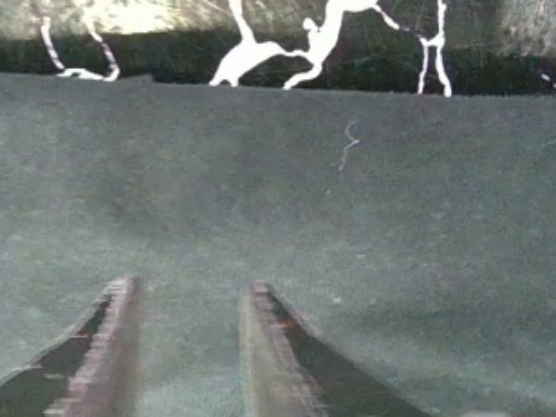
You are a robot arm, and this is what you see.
| closest to lens, the point at x=361, y=53 or the point at x=378, y=387 | point at x=378, y=387 |
| Euclidean distance the point at x=318, y=80 to the point at x=361, y=53 (millimeters) | 12 |
| measured depth of the point at x=65, y=80 (millimeters) | 164 |
| the point at x=439, y=123 depth value (millimeters) | 155 |
| depth reading for the point at x=428, y=390 (millimeters) | 170 |
| the point at x=378, y=92 distance from lens (millimeters) | 171 |
| the point at x=318, y=80 observed depth (millimeters) | 172 |
